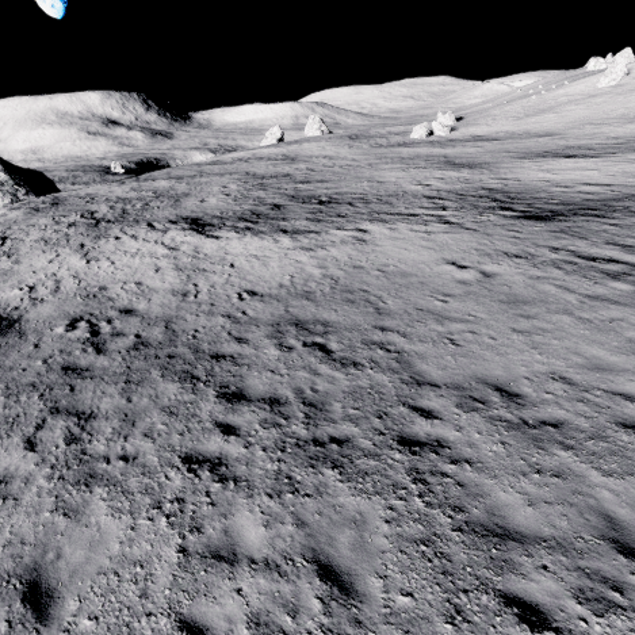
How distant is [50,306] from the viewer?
15932mm

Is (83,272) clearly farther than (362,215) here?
No

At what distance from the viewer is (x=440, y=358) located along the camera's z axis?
434 inches

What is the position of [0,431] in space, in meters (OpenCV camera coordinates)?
(-7.01, 2.51, 8.95)

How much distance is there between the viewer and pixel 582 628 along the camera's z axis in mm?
5033

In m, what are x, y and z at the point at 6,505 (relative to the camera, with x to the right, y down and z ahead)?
(-5.46, 3.29, 6.99)

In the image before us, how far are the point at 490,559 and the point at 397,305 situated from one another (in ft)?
30.1

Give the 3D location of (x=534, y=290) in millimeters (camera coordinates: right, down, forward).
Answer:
(7024, -820, 14798)

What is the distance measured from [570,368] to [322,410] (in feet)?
19.2

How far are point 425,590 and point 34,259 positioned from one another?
24.8 meters

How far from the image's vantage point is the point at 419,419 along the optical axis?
8.80 metres

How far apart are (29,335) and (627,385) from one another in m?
16.6

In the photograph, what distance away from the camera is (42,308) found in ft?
52.0

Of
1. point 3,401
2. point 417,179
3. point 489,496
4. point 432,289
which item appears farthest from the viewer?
point 417,179

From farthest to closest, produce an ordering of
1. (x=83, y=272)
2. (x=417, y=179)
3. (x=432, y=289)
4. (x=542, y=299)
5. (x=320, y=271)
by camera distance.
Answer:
(x=417, y=179) > (x=83, y=272) > (x=320, y=271) > (x=432, y=289) > (x=542, y=299)

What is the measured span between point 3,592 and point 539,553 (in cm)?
753

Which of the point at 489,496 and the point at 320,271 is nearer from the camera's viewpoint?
the point at 489,496

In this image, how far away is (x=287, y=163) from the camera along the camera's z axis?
2360 inches

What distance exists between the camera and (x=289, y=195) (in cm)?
3671

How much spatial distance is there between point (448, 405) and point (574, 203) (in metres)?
22.5

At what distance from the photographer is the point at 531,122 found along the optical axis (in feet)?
226

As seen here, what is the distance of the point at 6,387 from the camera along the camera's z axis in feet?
34.9

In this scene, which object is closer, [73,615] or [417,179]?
[73,615]
